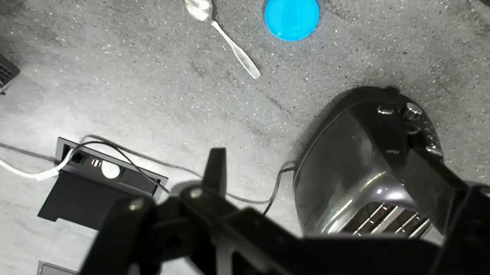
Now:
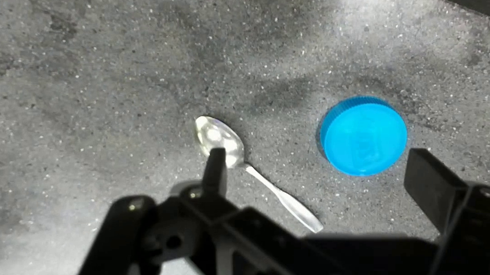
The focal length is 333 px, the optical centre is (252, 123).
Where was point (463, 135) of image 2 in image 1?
[359, 25]
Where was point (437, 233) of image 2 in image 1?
[335, 94]
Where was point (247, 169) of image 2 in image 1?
[213, 24]
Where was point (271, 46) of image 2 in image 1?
out of view
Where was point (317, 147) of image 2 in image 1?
[262, 17]
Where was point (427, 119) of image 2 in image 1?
[337, 9]
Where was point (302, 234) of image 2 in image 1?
[247, 79]
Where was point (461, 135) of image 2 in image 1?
[358, 24]
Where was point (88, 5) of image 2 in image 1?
out of view
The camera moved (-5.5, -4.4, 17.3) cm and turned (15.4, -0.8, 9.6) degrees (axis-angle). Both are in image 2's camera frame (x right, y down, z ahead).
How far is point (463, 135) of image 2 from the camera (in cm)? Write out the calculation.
Match in image 1: (359, 25)
Lens distortion: small
With the camera's turn undone = (359, 25) rotated by (-15.4, 0.8, -9.6) degrees = (349, 101)
Shift in x = 349 - 463 = -114 px
Pixels from centre = 349 - 252 = 97 px
Depth = (focal length * move right - pixels from centre * move ahead) / shift = (333 * (-5.5) - 97 * 17.3) / (-114) = (-1831.5 - 1678.1) / (-114) = -3509.6 / (-114) = 30.8 cm
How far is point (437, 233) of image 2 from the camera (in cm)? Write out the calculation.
Match in image 1: (335, 94)
Lens distortion: small
With the camera's turn undone = (335, 94) rotated by (-15.4, 0.8, -9.6) degrees = (342, 170)
Shift in x = 342 - 437 = -95 px
Pixels from centre = 342 - 252 = 90 px
Depth = (focal length * move right - pixels from centre * move ahead) / shift = (333 * (-5.5) - 90 * 17.3) / (-95) = (-1831.5 - 1557) / (-95) = -3388.5 / (-95) = 35.7 cm
